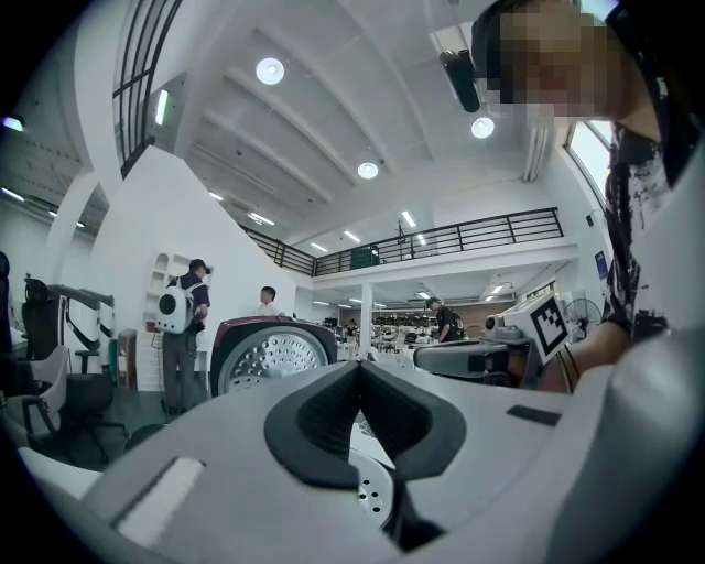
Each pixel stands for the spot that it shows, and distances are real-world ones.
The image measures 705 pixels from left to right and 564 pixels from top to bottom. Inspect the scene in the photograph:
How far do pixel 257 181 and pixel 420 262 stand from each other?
650.4 centimetres

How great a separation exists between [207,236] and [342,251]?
4218 mm

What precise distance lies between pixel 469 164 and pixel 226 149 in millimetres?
7786

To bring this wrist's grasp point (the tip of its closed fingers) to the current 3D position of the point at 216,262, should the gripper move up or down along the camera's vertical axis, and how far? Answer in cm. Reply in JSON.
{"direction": "up", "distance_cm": 34.6}

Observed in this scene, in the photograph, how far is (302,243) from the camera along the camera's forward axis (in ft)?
29.502

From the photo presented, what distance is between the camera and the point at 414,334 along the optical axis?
3.719 metres

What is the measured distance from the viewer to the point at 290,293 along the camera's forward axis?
12.567 feet

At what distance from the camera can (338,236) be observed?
8.238 meters

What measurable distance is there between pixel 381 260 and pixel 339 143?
4.067m

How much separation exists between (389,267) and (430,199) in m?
2.494

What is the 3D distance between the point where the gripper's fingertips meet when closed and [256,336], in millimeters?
238

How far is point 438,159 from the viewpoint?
164.79 inches

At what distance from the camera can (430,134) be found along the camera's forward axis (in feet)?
11.500

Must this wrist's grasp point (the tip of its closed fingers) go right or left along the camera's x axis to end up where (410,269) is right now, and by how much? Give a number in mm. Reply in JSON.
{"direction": "right", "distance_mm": 1365}

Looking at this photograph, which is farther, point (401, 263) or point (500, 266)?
point (401, 263)

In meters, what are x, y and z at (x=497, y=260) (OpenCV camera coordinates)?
(2.941, -0.390, 2.824)

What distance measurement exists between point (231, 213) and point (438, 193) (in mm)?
8409

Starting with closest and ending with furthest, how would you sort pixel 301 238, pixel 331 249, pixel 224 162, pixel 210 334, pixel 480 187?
pixel 210 334 < pixel 480 187 < pixel 224 162 < pixel 301 238 < pixel 331 249

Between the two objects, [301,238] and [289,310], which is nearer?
[289,310]

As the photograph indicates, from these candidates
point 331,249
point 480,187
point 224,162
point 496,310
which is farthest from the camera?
point 331,249

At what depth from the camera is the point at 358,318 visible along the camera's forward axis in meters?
8.637

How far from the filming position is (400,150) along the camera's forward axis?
14.154 feet

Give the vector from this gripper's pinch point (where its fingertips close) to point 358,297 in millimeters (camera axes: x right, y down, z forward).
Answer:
(151, 800, 7446)

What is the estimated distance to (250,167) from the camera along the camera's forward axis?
479.8cm

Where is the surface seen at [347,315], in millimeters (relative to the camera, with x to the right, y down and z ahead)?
(-419, 2015, 9086)

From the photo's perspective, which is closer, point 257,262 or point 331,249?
point 257,262

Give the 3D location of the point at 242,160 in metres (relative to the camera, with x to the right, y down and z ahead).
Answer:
(-3.921, -4.173, 4.431)
